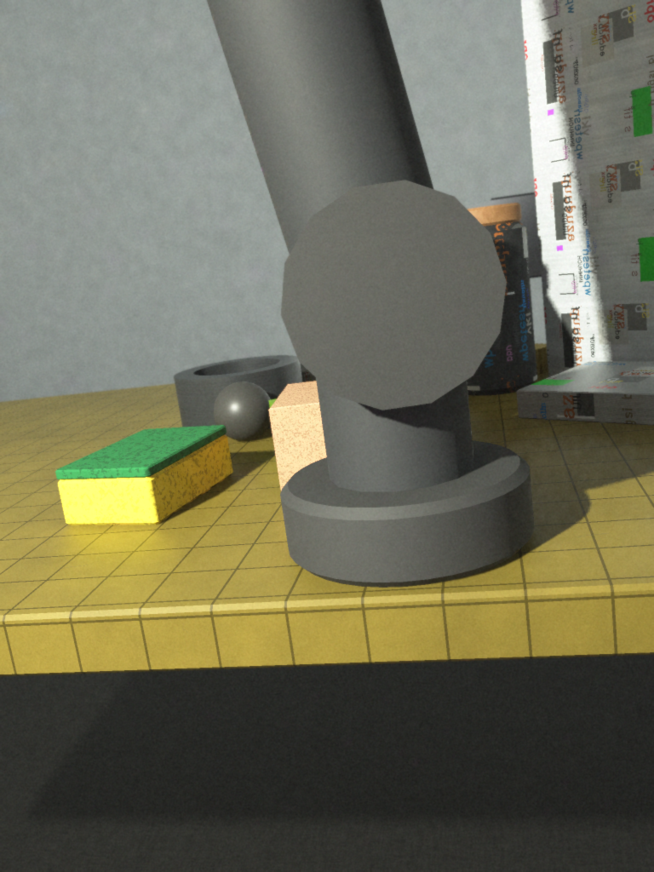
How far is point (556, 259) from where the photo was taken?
70.1cm

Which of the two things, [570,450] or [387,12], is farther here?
[387,12]

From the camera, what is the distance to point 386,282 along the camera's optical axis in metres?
0.32

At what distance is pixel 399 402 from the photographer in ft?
1.09

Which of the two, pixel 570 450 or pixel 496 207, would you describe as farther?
pixel 496 207

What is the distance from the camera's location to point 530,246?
204.0cm

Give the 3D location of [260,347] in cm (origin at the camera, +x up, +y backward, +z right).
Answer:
(38.0, -359.1, -28.8)

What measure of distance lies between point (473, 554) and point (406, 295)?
0.11m

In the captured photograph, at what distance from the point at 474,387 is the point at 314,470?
325mm

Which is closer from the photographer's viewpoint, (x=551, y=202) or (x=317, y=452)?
(x=317, y=452)

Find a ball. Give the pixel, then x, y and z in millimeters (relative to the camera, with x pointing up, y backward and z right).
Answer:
(243,410), at (19, -627, -63)

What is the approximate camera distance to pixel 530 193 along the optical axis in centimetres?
201.2

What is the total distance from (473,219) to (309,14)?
0.10m

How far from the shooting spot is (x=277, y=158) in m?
0.34

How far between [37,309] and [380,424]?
12.335 feet

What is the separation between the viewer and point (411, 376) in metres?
0.33

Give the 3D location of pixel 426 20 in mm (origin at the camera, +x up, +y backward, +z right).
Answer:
(1550, -3104, 370)

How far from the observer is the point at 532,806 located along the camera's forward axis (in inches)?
45.72
